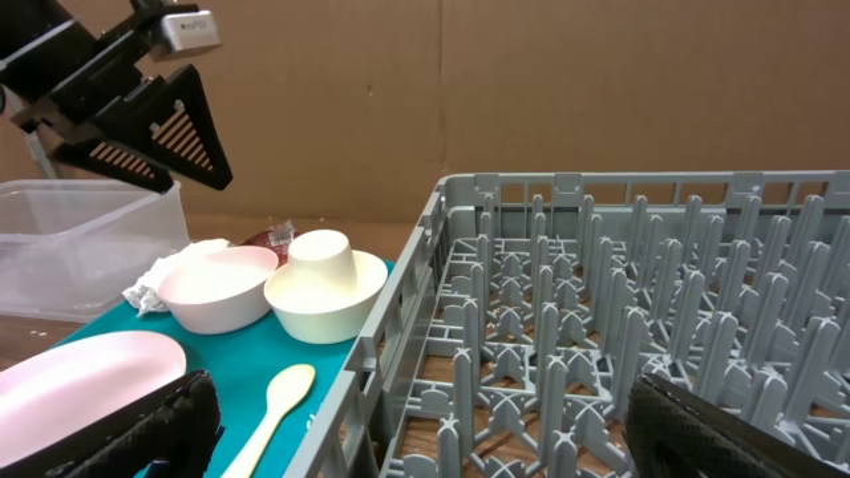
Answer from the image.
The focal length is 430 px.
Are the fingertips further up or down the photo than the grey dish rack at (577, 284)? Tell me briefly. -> The fingertips are further down in the photo.
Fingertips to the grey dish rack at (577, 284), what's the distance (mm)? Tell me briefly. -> Estimated at 403 mm.
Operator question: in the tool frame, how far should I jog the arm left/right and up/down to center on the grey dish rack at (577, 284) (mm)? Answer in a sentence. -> You'd move 165 mm to the right and 167 mm down.
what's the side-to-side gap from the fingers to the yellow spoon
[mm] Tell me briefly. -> Around 108 mm to the left.
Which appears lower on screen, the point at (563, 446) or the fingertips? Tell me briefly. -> The point at (563, 446) is lower in the camera image.
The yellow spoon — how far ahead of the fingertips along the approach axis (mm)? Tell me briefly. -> Looks like 196 mm.
